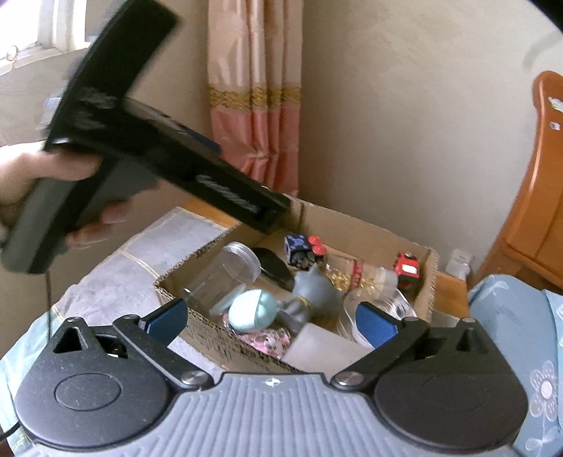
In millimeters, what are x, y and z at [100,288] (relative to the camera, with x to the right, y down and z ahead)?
(-247, 68, 315)

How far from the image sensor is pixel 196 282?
0.29 metres

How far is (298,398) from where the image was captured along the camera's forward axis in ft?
0.17

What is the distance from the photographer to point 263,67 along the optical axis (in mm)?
513

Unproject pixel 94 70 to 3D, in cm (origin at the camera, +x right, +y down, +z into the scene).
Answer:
(-7.5, -7.2, 7.4)

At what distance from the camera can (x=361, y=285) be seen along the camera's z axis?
0.972 ft

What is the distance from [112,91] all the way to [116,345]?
10.2 centimetres

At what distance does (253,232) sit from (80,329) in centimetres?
30.9

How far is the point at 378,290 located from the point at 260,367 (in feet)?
0.57

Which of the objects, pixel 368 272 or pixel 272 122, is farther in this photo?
pixel 272 122

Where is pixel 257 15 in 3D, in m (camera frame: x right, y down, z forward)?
(-0.034, -0.501, 0.421)

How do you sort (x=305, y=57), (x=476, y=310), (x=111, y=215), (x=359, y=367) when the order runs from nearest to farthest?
(x=359, y=367) < (x=111, y=215) < (x=476, y=310) < (x=305, y=57)

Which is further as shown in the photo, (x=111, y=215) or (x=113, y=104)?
(x=111, y=215)

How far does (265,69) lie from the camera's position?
0.54 meters

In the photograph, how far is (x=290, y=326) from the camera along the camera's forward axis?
0.25 m

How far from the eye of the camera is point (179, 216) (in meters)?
0.47

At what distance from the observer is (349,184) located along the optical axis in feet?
2.95

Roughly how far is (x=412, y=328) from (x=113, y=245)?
68.1cm

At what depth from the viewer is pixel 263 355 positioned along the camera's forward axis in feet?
0.62

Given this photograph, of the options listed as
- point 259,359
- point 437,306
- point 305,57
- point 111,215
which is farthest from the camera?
point 305,57

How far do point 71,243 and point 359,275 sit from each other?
28.5cm

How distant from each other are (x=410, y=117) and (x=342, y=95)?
0.760 feet

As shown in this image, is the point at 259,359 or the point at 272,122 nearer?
the point at 259,359
